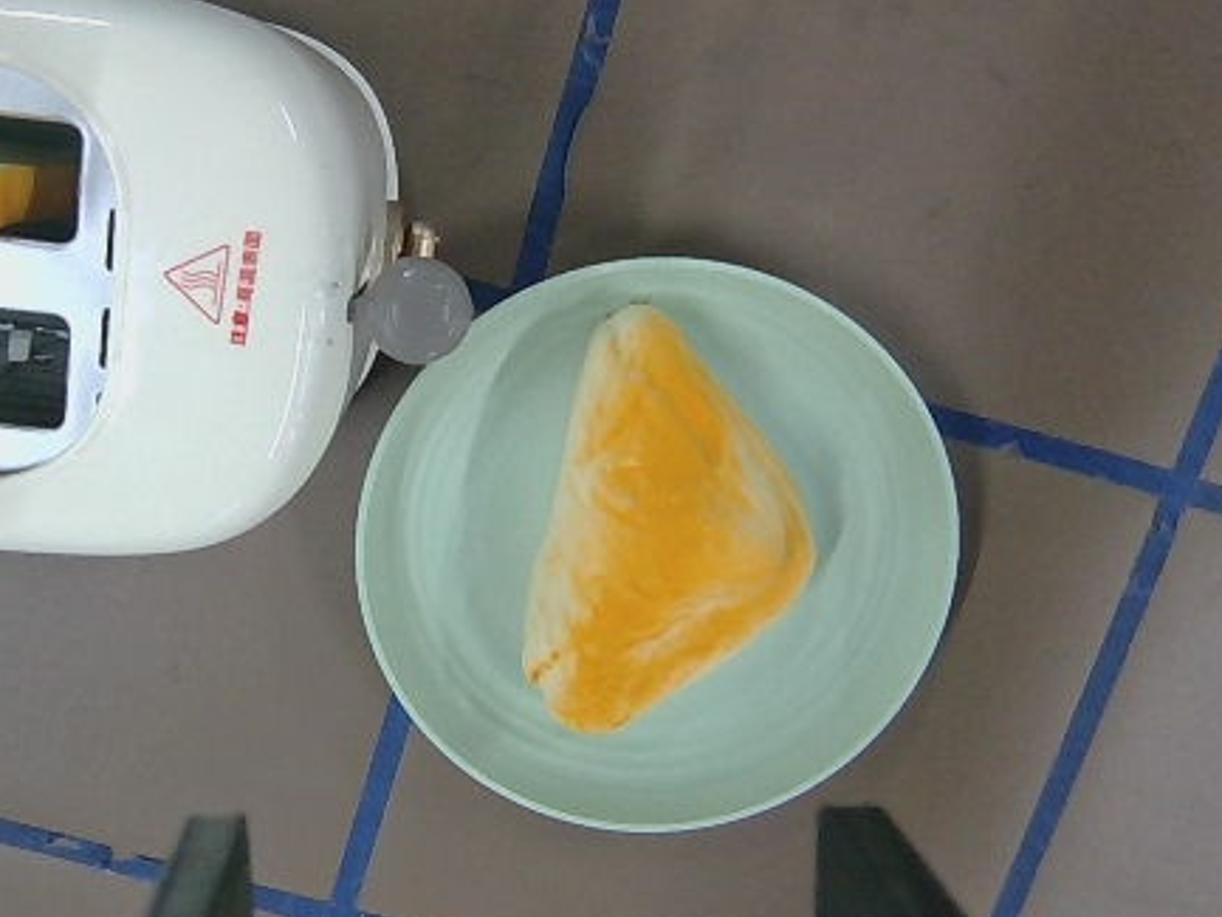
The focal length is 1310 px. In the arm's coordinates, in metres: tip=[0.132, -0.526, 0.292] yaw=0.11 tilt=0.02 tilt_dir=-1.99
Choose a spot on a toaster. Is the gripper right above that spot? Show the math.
Toaster: pixel (122, 379)
Going straight down, the gripper lands at: (480, 451)
Offset right in the image ≈ -0.081 m
Offset up in the image ≈ 0.045 m
Image right, in the arm's axes = (cos(yaw), sin(yaw)) = (cos(0.11), sin(0.11)) = (0.994, 0.110)
Image up, in the arm's axes = (-sin(yaw), cos(yaw)) = (-0.110, 0.994)
Move = offset right × image right + offset up × image up = -0.081 × (0.994, 0.110) + 0.045 × (-0.110, 0.994) = (-0.085, 0.036) m
Target = tip + move = (0.132, -0.526) + (-0.085, 0.036) = (0.047, -0.490) m
Length of the move = √((-0.085)² + 0.036²) = 0.092 m
Lined up (within 0.02 m)? 0.092 ≥ 0.02, so no
